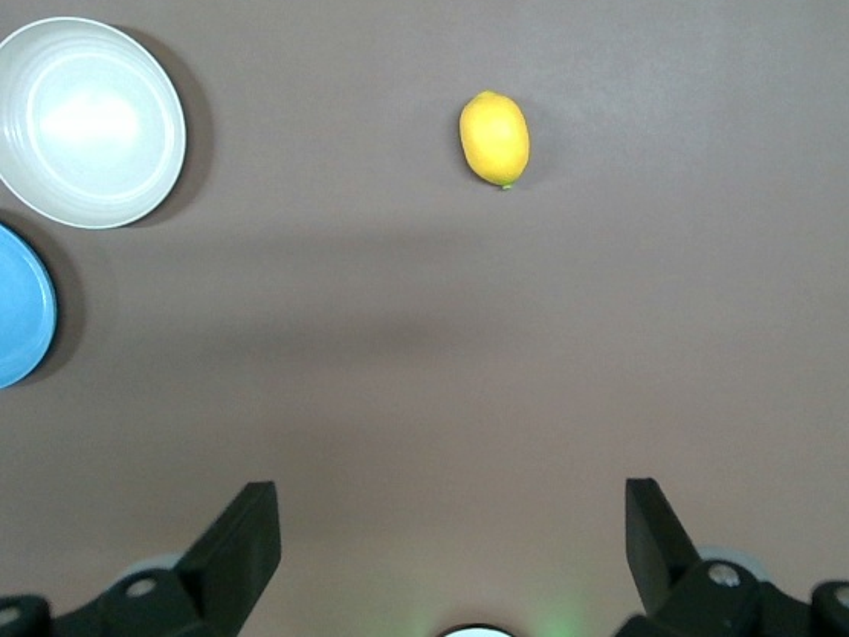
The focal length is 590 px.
sensor-to-lemon at x=495, y=138 distance - 536 millimetres
the lemon at x=495, y=138 width across - 66 millimetres
